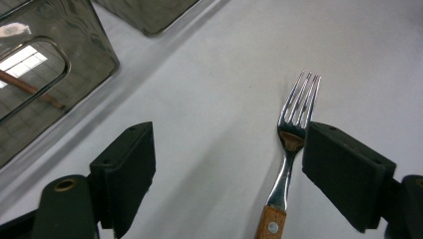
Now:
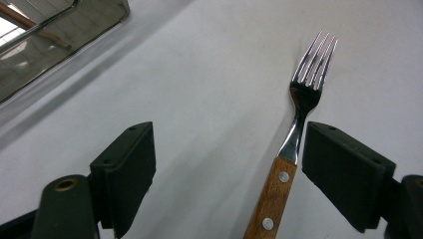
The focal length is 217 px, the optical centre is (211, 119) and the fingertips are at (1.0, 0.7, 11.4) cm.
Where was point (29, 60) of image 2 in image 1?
[28, 123]
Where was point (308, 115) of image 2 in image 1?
[296, 156]
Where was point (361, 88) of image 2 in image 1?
[349, 122]
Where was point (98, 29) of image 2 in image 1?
[90, 85]
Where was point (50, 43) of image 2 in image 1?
[46, 105]
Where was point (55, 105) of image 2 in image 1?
[52, 164]
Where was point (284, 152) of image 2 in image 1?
[273, 200]
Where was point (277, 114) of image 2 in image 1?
[266, 157]
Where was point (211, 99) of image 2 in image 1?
[200, 146]
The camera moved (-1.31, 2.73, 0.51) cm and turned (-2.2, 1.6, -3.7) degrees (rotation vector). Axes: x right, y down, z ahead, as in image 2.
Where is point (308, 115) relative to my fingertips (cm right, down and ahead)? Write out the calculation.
In image 1: (296, 156)
Lens distortion: small
Corrected for the turn = (296, 156) rotated by (2.2, -1.6, 3.7) degrees = (286, 152)
Parallax in y = 152 - 115 = 37 px
Pixels from centre = 152 - 119 = 33 px
Depth = (focal length * move down - pixels from centre * move ahead) / parallax = (217 * 2.73 - 33 * 0.51) / 37 = (592.41 - 16.83) / 37 = 575.58 / 37 = 15.6 cm
Right of the camera = (x - centre x) * depth / focal length = (308 - 211) * 15.6 / 217 = 7.0 cm
Down from the camera = (y - centre y) * depth / focal length = (115 - 119) * 15.6 / 217 = -0.3 cm
From the fingertips = (right, down, depth) - fingertips = (7.0, -0.3, 15.6) - (1.0, 0.7, 11.4) = (6.0, -1.0, 4.2) cm
Would closing now pinch that exact spot? no
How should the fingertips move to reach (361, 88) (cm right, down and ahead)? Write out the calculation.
In image 1: (349, 122)
Lens distortion: small
Corrected for the turn = (349, 122) rotated by (2.2, -1.6, 3.7) degrees = (340, 122)
Parallax in y = 122 - 88 = 34 px
Pixels from centre = 122 - 119 = 3 px
Depth = (focal length * move down - pixels from centre * move ahead) / parallax = (217 * 2.73 - 3 * 0.51) / 34 = (592.41 - 1.53) / 34 = 590.88 / 34 = 17.4 cm
Right of the camera ~ 12.2 cm
Down from the camera ~ -2.6 cm
From the fingertips = (right, down, depth) - fingertips = (12.2, -2.6, 17.4) - (1.0, 0.7, 11.4) = (11.2, -3.3, 6.0) cm
Would closing now pinch that exact spot? no
